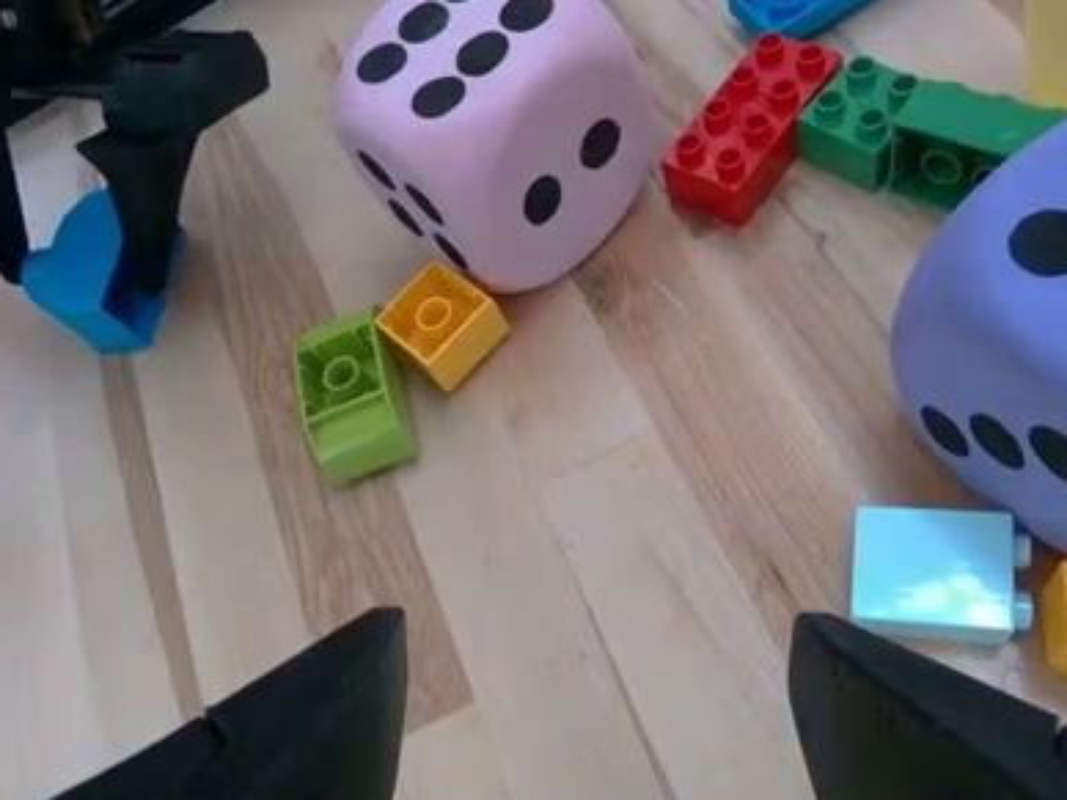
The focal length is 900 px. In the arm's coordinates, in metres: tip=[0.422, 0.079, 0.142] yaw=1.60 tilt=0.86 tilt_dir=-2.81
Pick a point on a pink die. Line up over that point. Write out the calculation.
Pink die: pixel (501, 141)
Where the gripper would land: (742, 798)
Gap right in the picture ≈ -0.044 m
Gap up in the picture ≈ 0.177 m
Picture right, in the arm's axes = (cos(yaw), sin(yaw)) = (cos(1.60), sin(1.60)) = (-0.029, 1.000)
Picture up, in the arm's axes = (-sin(yaw), cos(yaw)) = (-1.000, -0.029)
Move = gap right × picture right + gap up × picture up = -0.044 × (-0.029, 1.000) + 0.177 × (-1.000, -0.029) = (-0.176, -0.049) m
Goal = tip + move = (0.422, 0.079) + (-0.176, -0.049) = (0.246, 0.030) m
Distance to move = √((-0.176)² + (-0.049)²) = 0.183 m
Already lined up (within 0.02 m)? 0.183 ≥ 0.02, so no
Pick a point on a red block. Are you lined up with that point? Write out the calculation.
Red block: pixel (732, 155)
Where the gripper would land: (742, 798)
Gap right in the picture ≈ 0.020 m
Gap up in the picture ≈ 0.202 m
Picture right, in the arm's axes = (cos(yaw), sin(yaw)) = (cos(1.60), sin(1.60)) = (-0.029, 1.000)
Picture up, in the arm's axes = (-sin(yaw), cos(yaw)) = (-1.000, -0.029)
Move = gap right × picture right + gap up × picture up = 0.020 × (-0.029, 1.000) + 0.202 × (-1.000, -0.029) = (-0.203, 0.014) m
Goal = tip + move = (0.422, 0.079) + (-0.203, 0.014) = (0.219, 0.093) m
Distance to move = √((-0.203)² + 0.014²) = 0.203 m
Lined up (within 0.02 m)? 0.203 ≥ 0.02, so no
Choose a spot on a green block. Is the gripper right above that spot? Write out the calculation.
Green block: pixel (347, 378)
Where the gripper would land: (742, 798)
Gap right in the picture ≈ -0.121 m
Gap up in the picture ≈ 0.145 m
Picture right, in the arm's axes = (cos(yaw), sin(yaw)) = (cos(1.60), sin(1.60)) = (-0.029, 1.000)
Picture up, in the arm's axes = (-sin(yaw), cos(yaw)) = (-1.000, -0.029)
Move = gap right × picture right + gap up × picture up = -0.121 × (-0.029, 1.000) + 0.145 × (-1.000, -0.029) = (-0.141, -0.125) m
Goal = tip + move = (0.422, 0.079) + (-0.141, -0.125) = (0.281, -0.046) m
Distance to move = √((-0.141)² + (-0.125)²) = 0.188 m
Lined up (within 0.02 m)? 0.188 ≥ 0.02, so no
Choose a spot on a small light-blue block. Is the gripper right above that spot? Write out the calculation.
Small light-blue block: pixel (936, 556)
Where the gripper would land: (742, 798)
Gap right in the picture ≈ 0.057 m
Gap up in the picture ≈ 0.056 m
Picture right, in the arm's axes = (cos(yaw), sin(yaw)) = (cos(1.60), sin(1.60)) = (-0.029, 1.000)
Picture up, in the arm's axes = (-sin(yaw), cos(yaw)) = (-1.000, -0.029)
Move = gap right × picture right + gap up × picture up = 0.057 × (-0.029, 1.000) + 0.056 × (-1.000, -0.029) = (-0.058, 0.055) m
Goal = tip + move = (0.422, 0.079) + (-0.058, 0.055) = (0.364, 0.134) m
Distance to move = √((-0.058)² + 0.055²) = 0.080 m
Lined up (within 0.02 m)? 0.080 ≥ 0.02, so no
